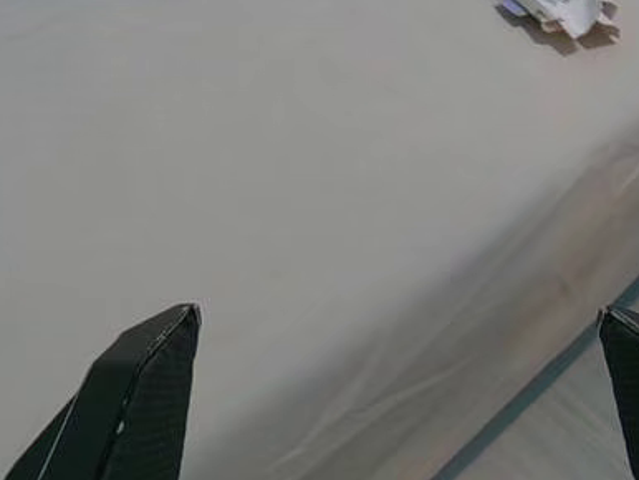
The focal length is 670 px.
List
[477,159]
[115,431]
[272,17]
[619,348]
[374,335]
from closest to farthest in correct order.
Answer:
1. [115,431]
2. [619,348]
3. [374,335]
4. [477,159]
5. [272,17]

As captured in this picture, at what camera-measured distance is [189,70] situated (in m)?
0.36

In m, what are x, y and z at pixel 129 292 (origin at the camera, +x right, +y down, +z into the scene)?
(-0.078, 0.021, 0.276)

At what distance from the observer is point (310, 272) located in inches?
11.36

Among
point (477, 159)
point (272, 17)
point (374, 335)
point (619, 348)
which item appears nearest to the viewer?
point (619, 348)

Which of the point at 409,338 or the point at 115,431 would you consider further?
the point at 409,338

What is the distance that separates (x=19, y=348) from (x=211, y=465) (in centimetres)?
8.7

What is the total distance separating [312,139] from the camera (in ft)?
1.10

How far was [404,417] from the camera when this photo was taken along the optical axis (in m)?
0.31

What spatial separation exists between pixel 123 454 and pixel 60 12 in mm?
378

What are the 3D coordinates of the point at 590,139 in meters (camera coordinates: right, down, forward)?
(0.145, -0.054, 0.349)

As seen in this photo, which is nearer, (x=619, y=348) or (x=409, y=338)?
(x=619, y=348)

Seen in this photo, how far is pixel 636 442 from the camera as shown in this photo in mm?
98

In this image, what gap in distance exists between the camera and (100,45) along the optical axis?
0.38 meters

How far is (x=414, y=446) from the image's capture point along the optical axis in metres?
0.33

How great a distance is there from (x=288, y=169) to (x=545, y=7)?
7.66 inches

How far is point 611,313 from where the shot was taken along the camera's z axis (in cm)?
10.9

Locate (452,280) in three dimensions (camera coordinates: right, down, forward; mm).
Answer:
(60, 18, 298)

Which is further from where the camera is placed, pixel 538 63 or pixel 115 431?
pixel 538 63

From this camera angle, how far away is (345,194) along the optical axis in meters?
0.31

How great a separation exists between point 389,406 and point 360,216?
0.285 feet

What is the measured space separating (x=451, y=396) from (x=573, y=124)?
0.16 m

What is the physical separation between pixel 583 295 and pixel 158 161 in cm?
25.8
